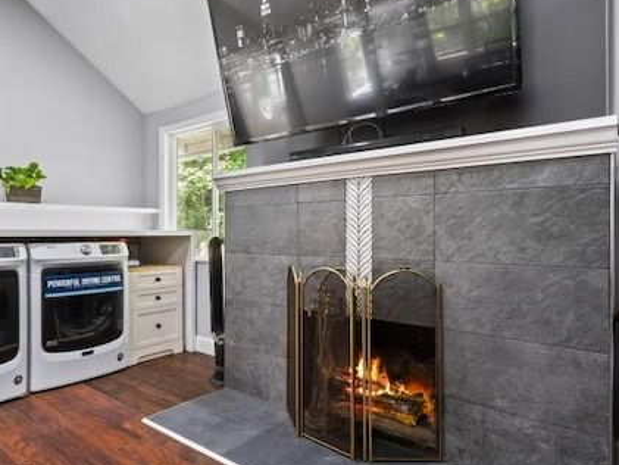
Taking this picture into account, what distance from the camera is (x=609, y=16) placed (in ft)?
6.29

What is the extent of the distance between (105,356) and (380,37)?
2661 millimetres

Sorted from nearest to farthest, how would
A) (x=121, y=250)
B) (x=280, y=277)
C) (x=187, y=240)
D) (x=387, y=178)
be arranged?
(x=387, y=178) → (x=280, y=277) → (x=121, y=250) → (x=187, y=240)

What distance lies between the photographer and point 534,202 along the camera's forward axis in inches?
65.5

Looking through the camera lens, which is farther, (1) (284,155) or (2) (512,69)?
(1) (284,155)

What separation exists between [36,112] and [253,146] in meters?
2.03

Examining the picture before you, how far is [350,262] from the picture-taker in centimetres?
210

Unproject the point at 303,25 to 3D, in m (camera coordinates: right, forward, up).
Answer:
(-0.04, 2.23, 1.10)

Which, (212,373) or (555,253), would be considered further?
(212,373)

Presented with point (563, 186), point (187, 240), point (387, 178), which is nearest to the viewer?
point (563, 186)

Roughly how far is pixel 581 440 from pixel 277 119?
2034 millimetres

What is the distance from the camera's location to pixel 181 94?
3.70m

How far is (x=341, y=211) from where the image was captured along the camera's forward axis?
215 centimetres

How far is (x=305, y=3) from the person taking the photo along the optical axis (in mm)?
2191

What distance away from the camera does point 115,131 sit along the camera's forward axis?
3936mm

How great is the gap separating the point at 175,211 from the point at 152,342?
1.35 meters

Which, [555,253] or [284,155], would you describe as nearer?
[555,253]

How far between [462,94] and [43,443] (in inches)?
99.9

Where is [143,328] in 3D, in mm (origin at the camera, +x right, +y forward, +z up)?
(-1320, 3177, -759)

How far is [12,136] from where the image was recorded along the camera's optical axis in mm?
3242

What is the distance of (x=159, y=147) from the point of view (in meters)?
4.00

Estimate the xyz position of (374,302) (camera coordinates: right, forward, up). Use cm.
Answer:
(29, 196, -32)

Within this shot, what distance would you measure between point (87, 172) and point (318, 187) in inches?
102
